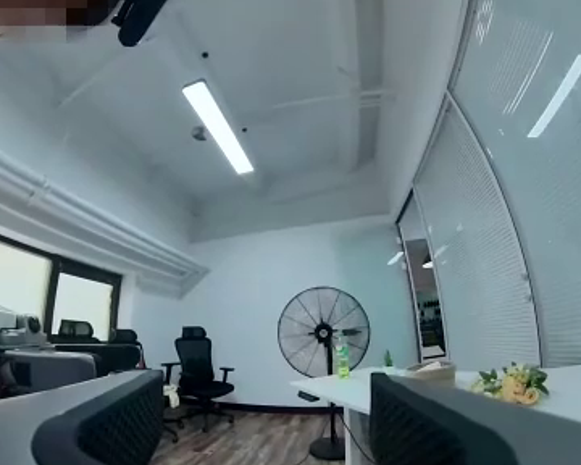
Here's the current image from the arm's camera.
- the green bottle depth (from camera): 4 feet
- pixel [115, 222] observed depth: 6 feet
- depth reading for pixel [333, 444]: 5 feet
